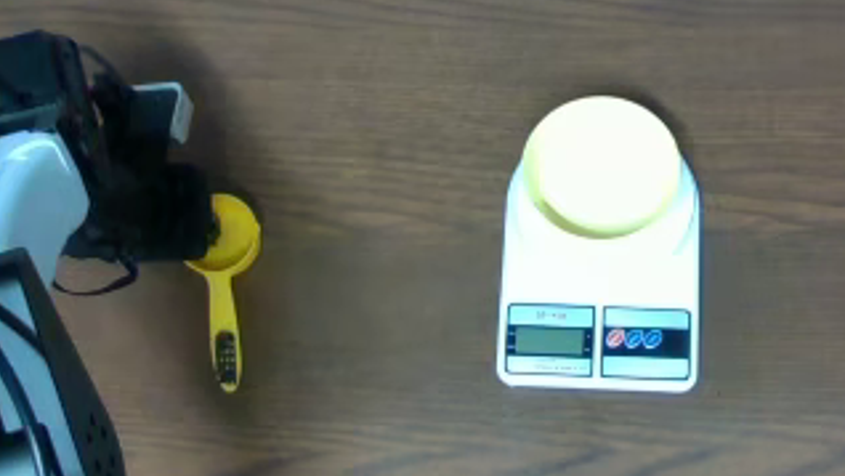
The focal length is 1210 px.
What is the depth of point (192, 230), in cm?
86.7
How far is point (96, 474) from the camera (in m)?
0.530
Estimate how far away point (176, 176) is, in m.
0.872
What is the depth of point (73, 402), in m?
0.526
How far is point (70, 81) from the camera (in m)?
0.792
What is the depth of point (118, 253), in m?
0.877
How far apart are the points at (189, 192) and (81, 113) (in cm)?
10.3
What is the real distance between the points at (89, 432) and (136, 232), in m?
0.336
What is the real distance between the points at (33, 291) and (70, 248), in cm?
39.1
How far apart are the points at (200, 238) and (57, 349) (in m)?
0.356
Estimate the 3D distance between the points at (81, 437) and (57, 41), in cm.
37.3
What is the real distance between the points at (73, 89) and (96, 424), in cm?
32.5
